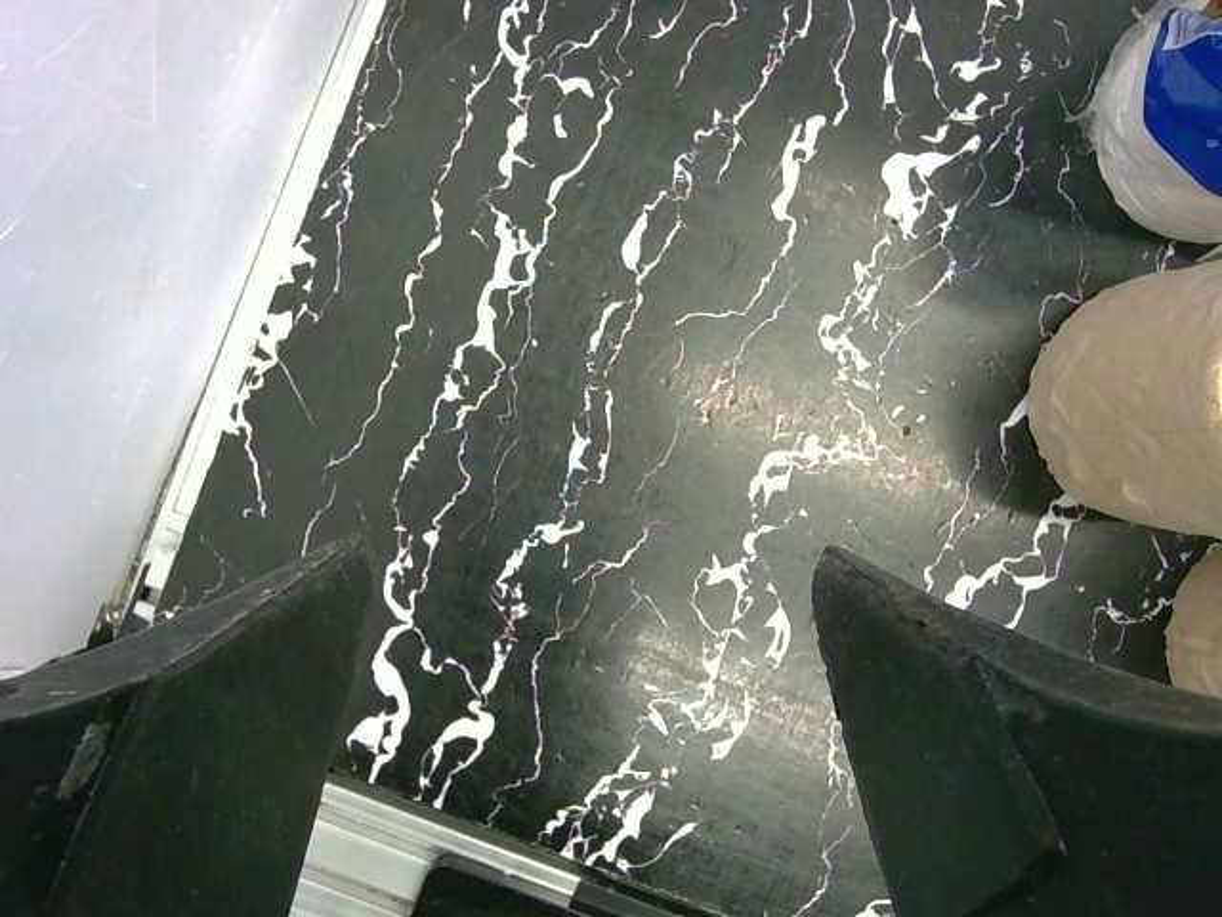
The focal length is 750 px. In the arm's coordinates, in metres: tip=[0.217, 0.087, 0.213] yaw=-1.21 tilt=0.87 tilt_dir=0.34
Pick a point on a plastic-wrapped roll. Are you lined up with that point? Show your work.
Plastic-wrapped roll: pixel (1156, 106)
Going straight down, the gripper lands at: (582, 502)
Offset right in the image ≈ 0.221 m
Offset up in the image ≈ 0.159 m
Image right, in the arm's axes = (cos(yaw), sin(yaw)) = (cos(-1.21), sin(-1.21)) = (0.353, -0.936)
Image up, in the arm's axes = (-sin(yaw), cos(yaw)) = (0.936, 0.353)
Move = offset right · image right + offset up · image up = 0.221 · (0.353, -0.936) + 0.159 · (0.936, 0.353) = (0.227, -0.151) m
New position = tip + move = (0.217, 0.087) + (0.227, -0.151) = (0.444, -0.064) m
Distance to move = √(0.227² + (-0.151)²) = 0.273 m
Lined up (within 0.02 m)? 0.273 ≥ 0.02, so no
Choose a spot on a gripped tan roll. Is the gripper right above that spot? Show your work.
Gripped tan roll: pixel (1121, 402)
Going straight down, the gripper lands at: (582, 502)
Offset right in the image ≈ 0.208 m
Offset up in the image ≈ 0.044 m
Image right, in the arm's axes = (cos(yaw), sin(yaw)) = (cos(-1.21), sin(-1.21)) = (0.353, -0.936)
Image up, in the arm's axes = (-sin(yaw), cos(yaw)) = (0.936, 0.353)
Move = offset right · image right + offset up · image up = 0.208 · (0.353, -0.936) + 0.044 · (0.936, 0.353) = (0.115, -0.179) m
New position = tip + move = (0.217, 0.087) + (0.115, -0.179) = (0.332, -0.092) m
Distance to move = √(0.115² + (-0.179)²) = 0.213 m
Lined up (within 0.02 m)? 0.213 ≥ 0.02, so no
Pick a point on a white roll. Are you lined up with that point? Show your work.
White roll: pixel (1152, 186)
Going straight down, the gripper lands at: (582, 502)
Offset right in the image ≈ 0.241 m
Offset up in the image ≈ 0.138 m
Image right, in the arm's axes = (cos(yaw), sin(yaw)) = (cos(-1.21), sin(-1.21)) = (0.353, -0.936)
Image up, in the arm's axes = (-sin(yaw), cos(yaw)) = (0.936, 0.353)
Move = offset right · image right + offset up · image up = 0.241 · (0.353, -0.936) + 0.138 · (0.936, 0.353) = (0.214, -0.177) m
New position = tip + move = (0.217, 0.087) + (0.214, -0.177) = (0.431, -0.090) m
Distance to move = √(0.214² + (-0.177)²) = 0.278 m
Lined up (within 0.02 m)? 0.278 ≥ 0.02, so no
